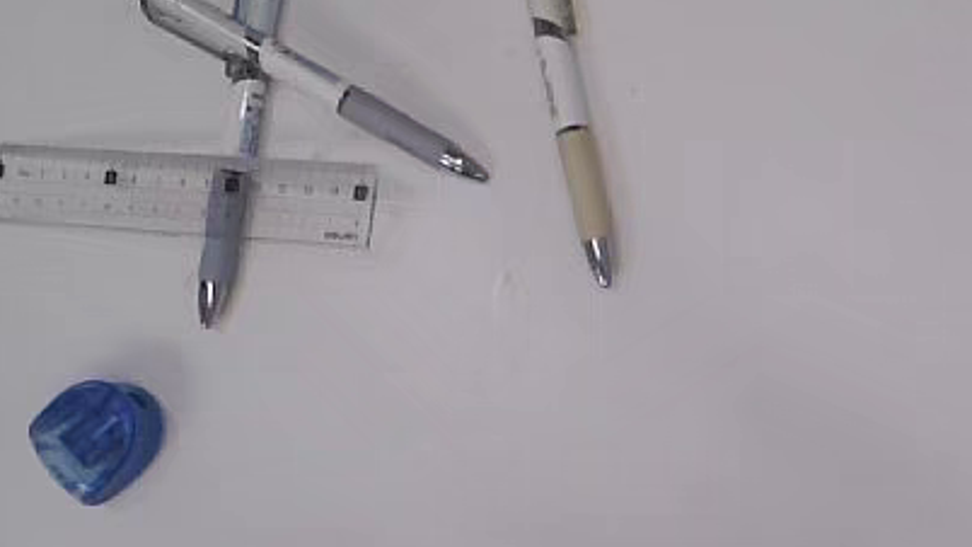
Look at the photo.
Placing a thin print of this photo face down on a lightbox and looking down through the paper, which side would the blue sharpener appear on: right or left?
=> right
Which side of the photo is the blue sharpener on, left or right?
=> left
